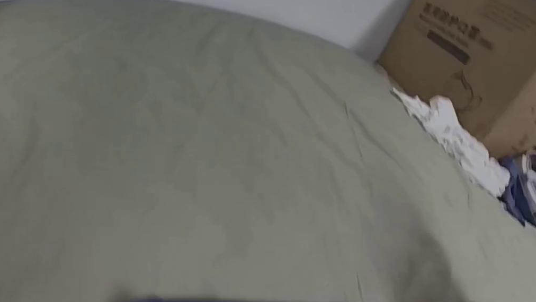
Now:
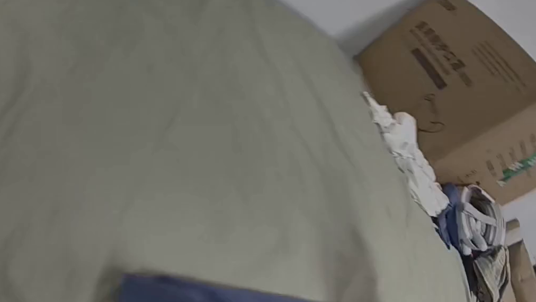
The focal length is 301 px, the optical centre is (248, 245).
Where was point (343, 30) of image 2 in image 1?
[358, 38]
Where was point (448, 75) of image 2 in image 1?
[468, 46]
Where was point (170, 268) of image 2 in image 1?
[185, 290]
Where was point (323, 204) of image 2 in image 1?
[366, 202]
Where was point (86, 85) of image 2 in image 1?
[91, 135]
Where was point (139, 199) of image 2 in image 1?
[148, 226]
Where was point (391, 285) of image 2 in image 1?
[467, 276]
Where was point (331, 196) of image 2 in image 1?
[374, 192]
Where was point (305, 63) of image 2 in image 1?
[321, 75]
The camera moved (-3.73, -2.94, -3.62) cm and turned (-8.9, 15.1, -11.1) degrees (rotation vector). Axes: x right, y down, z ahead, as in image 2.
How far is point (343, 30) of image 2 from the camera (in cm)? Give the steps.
Match in image 1: (358, 38)
Lens distortion: too large to triangulate
Depth ≈ 90.2 cm
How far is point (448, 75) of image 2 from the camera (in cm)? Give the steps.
Match in image 1: (468, 46)
Lens distortion: too large to triangulate
Depth ≈ 66.7 cm
